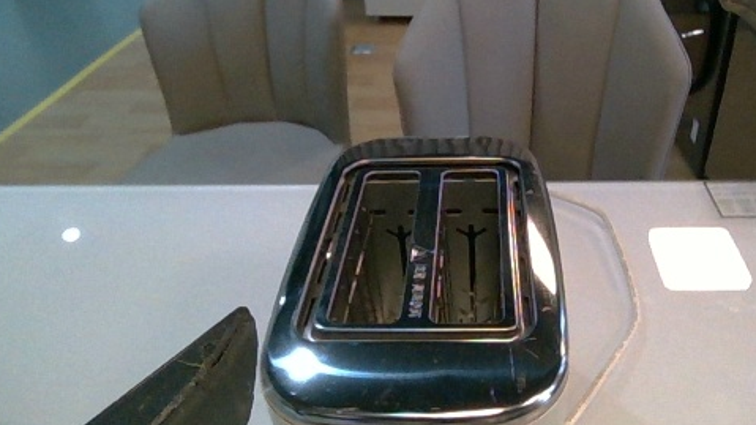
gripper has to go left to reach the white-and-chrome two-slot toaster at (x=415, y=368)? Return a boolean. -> true
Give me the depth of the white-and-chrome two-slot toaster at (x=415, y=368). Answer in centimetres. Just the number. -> 28.5
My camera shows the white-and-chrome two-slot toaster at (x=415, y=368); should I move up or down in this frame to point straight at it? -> down
